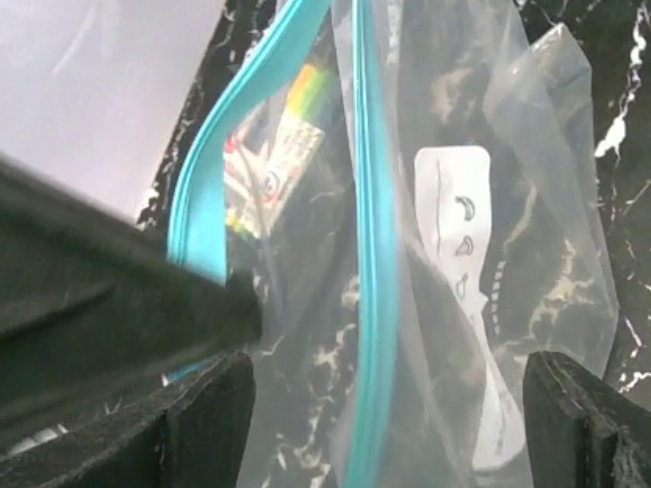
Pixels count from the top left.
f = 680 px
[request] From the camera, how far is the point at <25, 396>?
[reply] 15 cm.
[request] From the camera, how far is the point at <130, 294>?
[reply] 15 cm.
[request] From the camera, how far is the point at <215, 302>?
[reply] 16 cm.
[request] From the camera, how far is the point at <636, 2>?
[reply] 40 cm.
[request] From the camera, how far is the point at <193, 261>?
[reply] 16 cm.
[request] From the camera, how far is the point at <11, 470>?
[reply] 9 cm.
